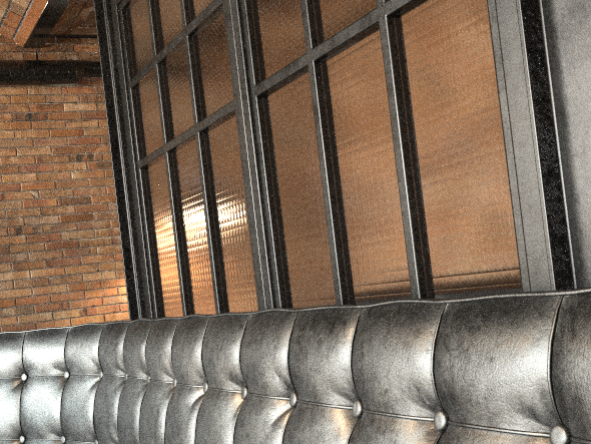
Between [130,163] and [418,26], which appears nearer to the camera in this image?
[418,26]

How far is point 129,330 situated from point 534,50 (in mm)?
1141

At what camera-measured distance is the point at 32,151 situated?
731 cm

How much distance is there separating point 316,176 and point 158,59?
112 cm

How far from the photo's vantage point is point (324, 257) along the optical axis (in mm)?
2126

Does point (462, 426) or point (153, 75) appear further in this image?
point (153, 75)

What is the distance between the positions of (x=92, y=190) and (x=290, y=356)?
6469 mm

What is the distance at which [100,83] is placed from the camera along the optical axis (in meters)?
7.65

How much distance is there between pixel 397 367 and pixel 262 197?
138 cm

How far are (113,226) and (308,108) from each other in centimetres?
563

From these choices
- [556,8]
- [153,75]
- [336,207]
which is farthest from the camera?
[153,75]

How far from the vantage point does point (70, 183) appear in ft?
24.4

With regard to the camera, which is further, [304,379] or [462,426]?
[304,379]

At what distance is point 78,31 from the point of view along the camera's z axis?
7612mm

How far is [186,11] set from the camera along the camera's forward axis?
278 cm

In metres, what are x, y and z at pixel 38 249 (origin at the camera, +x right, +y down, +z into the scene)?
(-2.12, 0.22, 7.23)

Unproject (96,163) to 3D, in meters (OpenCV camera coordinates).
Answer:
(-1.69, -0.49, 7.54)

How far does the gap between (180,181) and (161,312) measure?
0.56 meters

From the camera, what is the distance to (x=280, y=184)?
2305 mm

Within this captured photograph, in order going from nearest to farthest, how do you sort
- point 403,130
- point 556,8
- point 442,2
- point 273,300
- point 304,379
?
point 304,379 < point 556,8 < point 442,2 < point 403,130 < point 273,300

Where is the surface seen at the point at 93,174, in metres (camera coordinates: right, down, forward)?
(-1.72, -0.40, 7.52)

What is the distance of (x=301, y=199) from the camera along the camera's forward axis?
87.1 inches

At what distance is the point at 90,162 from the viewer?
296 inches
